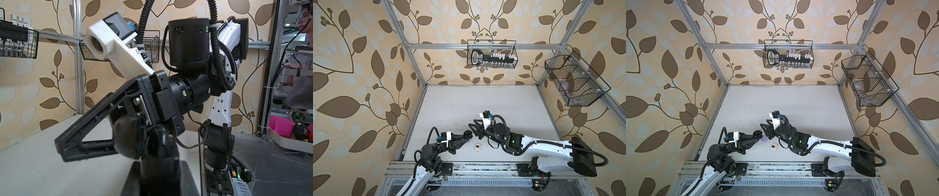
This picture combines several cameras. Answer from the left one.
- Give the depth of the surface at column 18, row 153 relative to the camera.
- The camera sees the surface at column 18, row 153 at a depth of 56.5cm.
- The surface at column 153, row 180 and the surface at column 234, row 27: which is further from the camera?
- Between the surface at column 234, row 27 and the surface at column 153, row 180, the one that lies farther from the camera is the surface at column 234, row 27.
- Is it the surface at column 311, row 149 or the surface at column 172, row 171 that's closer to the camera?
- Checking the surface at column 311, row 149 against the surface at column 172, row 171, the one with less depth is the surface at column 172, row 171.
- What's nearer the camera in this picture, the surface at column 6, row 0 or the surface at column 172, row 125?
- Comparing how far the surface at column 6, row 0 and the surface at column 172, row 125 are from the camera, the nearer is the surface at column 172, row 125.
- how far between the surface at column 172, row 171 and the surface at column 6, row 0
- distance from the surface at column 172, row 171 to the surface at column 6, row 0 is roughly 82.4cm
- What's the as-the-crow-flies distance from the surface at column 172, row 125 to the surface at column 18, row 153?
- From the surface at column 172, row 125 to the surface at column 18, row 153 it is 66.7cm.
